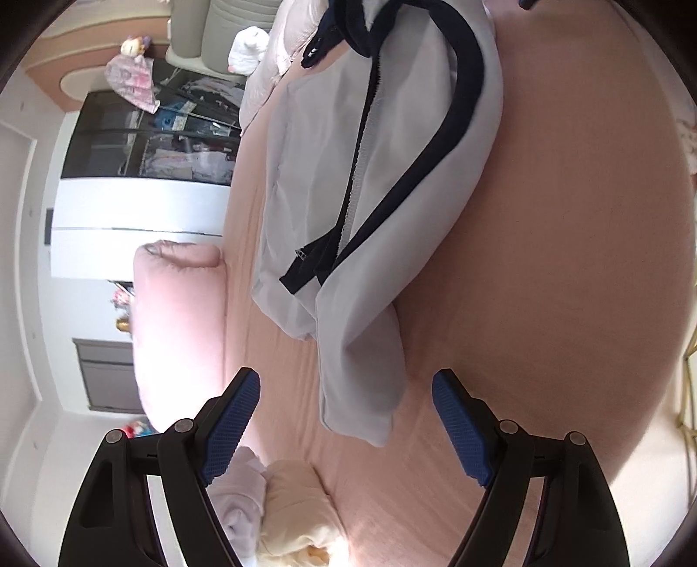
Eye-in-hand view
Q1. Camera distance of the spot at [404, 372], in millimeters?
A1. Maybe 132 millimeters.

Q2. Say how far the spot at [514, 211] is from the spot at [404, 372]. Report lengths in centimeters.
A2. About 9.3 centimeters apart.

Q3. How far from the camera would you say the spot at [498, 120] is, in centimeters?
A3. About 8.5 centimeters.

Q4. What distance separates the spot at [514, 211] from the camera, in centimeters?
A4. I'd estimate 8.9 centimeters.

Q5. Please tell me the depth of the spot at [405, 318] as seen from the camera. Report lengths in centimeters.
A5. About 14.4 centimeters.

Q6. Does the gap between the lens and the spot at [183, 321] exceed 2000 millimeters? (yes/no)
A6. no

